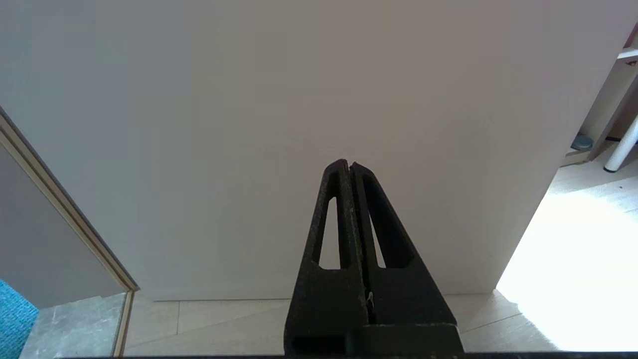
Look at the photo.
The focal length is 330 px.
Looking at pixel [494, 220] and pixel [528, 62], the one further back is pixel [494, 220].
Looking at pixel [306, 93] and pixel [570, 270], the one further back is pixel [570, 270].
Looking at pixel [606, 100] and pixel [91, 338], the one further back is pixel [606, 100].
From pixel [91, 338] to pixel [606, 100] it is 183 centimetres.
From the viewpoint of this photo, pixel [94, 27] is 43 centimetres away.
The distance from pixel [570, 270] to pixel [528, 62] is 75 centimetres.
